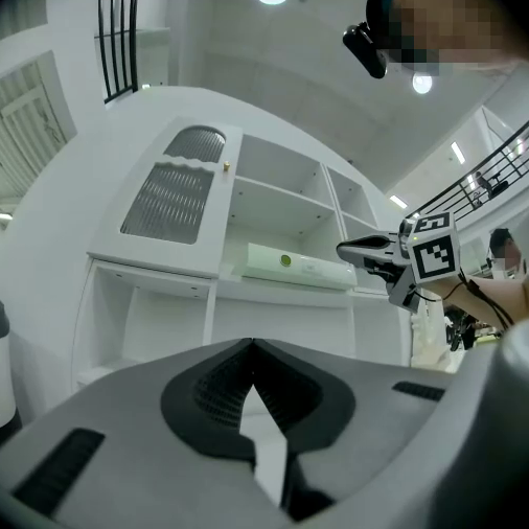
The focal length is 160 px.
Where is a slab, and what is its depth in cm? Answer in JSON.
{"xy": [295, 270], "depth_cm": 34.3}
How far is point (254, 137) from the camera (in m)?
0.578
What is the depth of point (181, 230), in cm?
33.0
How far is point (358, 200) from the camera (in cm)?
75.0
